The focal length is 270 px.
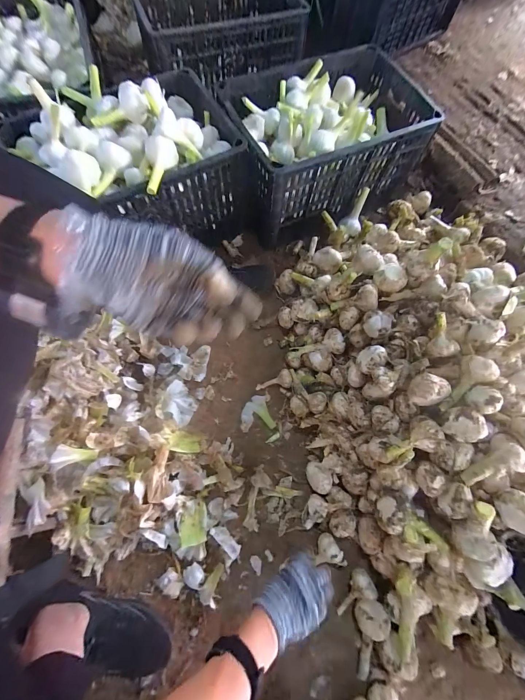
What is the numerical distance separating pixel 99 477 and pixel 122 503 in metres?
0.065

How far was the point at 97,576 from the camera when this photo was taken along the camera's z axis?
50.6 centimetres

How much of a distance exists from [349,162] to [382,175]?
0.520 feet

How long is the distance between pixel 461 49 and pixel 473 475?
1354 millimetres

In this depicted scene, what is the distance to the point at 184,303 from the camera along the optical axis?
0.245m

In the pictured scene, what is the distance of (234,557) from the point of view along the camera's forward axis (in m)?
0.512

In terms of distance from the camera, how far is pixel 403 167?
2.387 feet

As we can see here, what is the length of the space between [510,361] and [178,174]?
68.7 centimetres

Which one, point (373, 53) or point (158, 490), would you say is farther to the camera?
point (373, 53)

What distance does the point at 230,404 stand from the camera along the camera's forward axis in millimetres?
627

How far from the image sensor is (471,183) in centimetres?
74.5

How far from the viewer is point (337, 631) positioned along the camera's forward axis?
0.504m

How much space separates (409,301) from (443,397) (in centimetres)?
19.7

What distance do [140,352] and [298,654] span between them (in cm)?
67.2

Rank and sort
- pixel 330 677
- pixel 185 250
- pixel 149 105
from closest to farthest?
pixel 185 250 → pixel 330 677 → pixel 149 105

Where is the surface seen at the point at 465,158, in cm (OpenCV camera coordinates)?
(56.8, -53.7, 76.0)

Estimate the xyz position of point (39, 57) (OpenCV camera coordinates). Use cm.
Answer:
(-58.2, -76.5, 71.0)

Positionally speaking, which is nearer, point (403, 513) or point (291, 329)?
point (403, 513)

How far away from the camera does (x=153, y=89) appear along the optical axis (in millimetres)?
576

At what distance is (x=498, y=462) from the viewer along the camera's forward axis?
1.303 ft

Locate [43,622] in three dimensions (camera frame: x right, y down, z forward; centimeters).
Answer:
(-31.7, 39.4, 39.3)

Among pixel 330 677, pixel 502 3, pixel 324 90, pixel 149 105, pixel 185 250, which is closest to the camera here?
pixel 185 250
